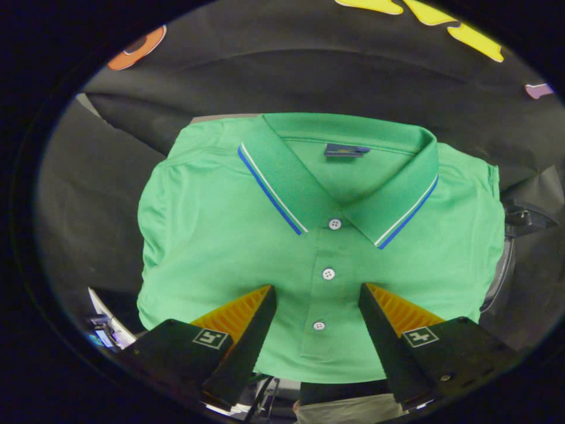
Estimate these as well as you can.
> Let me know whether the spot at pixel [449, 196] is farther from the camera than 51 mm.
Yes.
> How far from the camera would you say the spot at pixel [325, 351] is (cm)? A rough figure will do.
The range from the camera to the spot at pixel [325, 351] is 12 cm.
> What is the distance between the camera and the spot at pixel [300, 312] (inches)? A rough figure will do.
The distance between the lens and the spot at pixel [300, 312] is 5 in.
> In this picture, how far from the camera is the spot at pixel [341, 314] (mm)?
The estimated depth of the spot at pixel [341, 314] from the camera is 126 mm.
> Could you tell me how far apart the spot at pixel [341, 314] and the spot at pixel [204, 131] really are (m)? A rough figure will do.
The vector from the spot at pixel [341, 314] to the spot at pixel [204, 131] has a length of 0.25 m.
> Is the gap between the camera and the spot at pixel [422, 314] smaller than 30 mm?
No.
